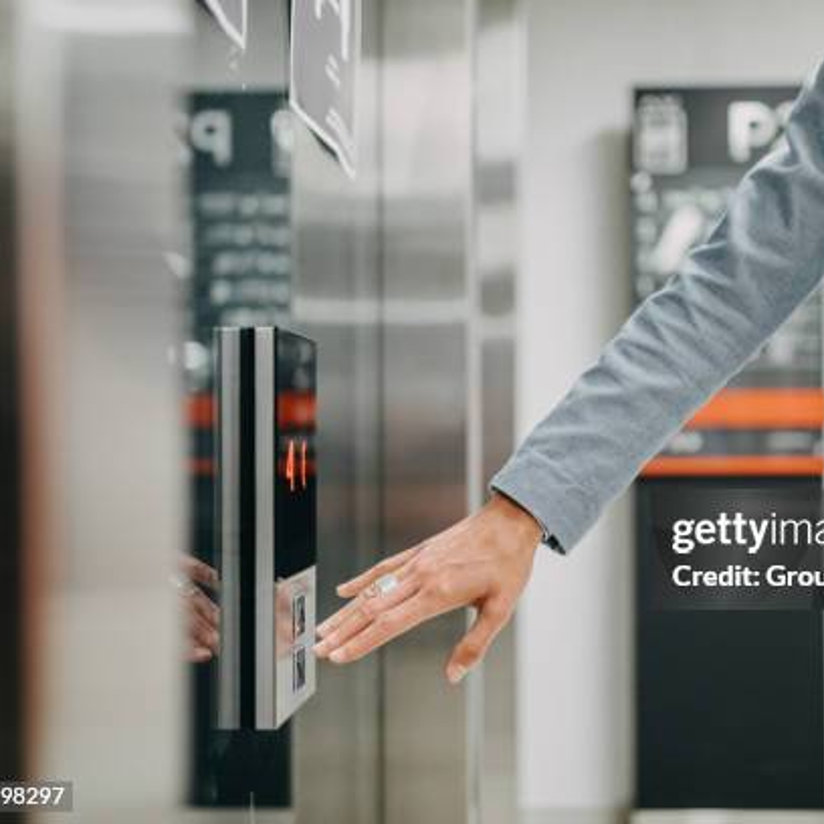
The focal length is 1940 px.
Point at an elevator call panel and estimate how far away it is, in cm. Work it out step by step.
Pixel: (263, 526)
Endpoints: (263, 728), (267, 328)
Size in pixels = sqrt((267 - 263)^2 + (728 - 328)^2) = 400 px
Physical size ≈ 26.2 cm
Depth = focal length * physical size / size in pixels = 1940 * 26.2 / 400 = 127.1 cm
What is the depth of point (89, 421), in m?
0.962
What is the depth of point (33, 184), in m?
0.925
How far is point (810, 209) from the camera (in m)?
1.593
